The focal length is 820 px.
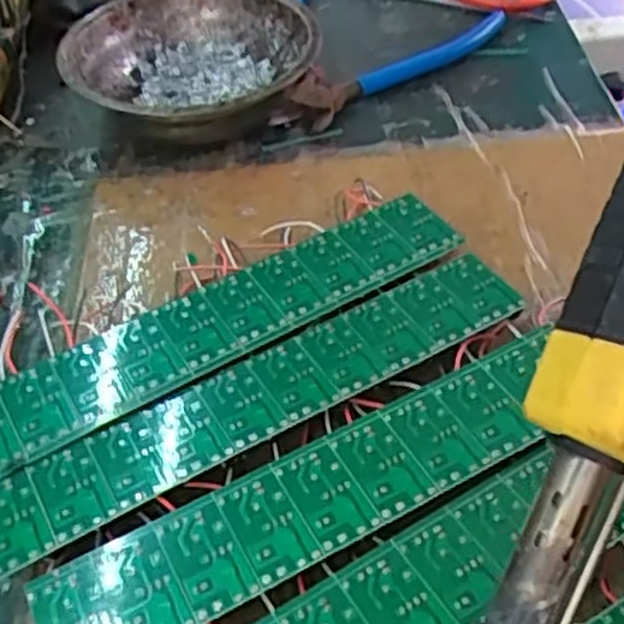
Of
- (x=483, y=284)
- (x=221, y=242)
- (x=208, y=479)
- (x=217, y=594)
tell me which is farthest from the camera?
(x=221, y=242)

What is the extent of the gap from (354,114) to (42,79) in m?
0.17

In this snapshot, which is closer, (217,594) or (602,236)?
(602,236)

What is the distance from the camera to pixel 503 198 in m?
0.37

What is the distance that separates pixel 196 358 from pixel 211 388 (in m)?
0.01

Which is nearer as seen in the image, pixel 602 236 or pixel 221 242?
pixel 602 236

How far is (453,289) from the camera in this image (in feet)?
1.04

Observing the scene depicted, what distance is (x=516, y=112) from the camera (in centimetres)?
41.7

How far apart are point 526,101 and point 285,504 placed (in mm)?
266

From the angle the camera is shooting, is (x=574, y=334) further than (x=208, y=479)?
No

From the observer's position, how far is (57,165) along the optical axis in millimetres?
413

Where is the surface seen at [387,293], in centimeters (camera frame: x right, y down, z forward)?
(2.9, -0.7, 31.6)

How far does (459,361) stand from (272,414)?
73 mm

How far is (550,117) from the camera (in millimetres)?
412

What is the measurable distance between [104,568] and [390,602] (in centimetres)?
8.5

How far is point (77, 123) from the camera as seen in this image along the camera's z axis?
17.15 inches

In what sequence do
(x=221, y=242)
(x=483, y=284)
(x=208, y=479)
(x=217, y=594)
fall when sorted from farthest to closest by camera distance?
1. (x=221, y=242)
2. (x=483, y=284)
3. (x=208, y=479)
4. (x=217, y=594)

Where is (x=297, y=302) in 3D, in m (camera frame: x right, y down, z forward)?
(-0.005, -0.004, 0.311)

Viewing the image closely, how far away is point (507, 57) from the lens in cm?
45.7

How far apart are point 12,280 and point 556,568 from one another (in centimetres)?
26.8

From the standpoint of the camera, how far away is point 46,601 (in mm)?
241

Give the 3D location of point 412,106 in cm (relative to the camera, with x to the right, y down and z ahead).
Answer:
(5.3, -10.7, 42.9)

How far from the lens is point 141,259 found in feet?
1.17
